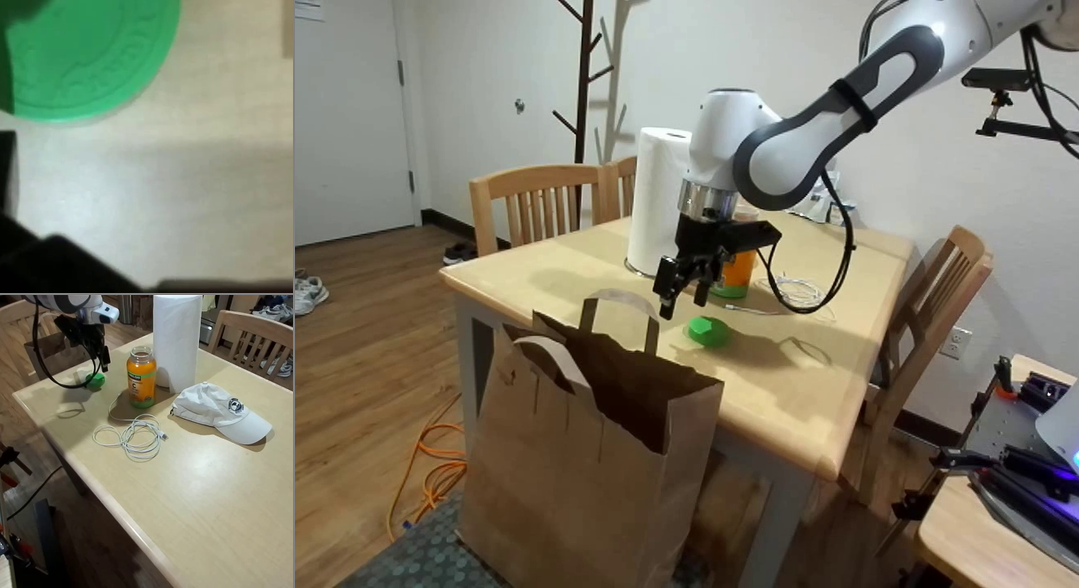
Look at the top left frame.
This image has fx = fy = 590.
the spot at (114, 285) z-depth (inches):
3.5
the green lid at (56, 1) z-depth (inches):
6.3
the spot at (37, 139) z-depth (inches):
7.9
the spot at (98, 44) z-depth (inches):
6.7
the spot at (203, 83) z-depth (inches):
8.0
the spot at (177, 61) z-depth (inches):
7.8
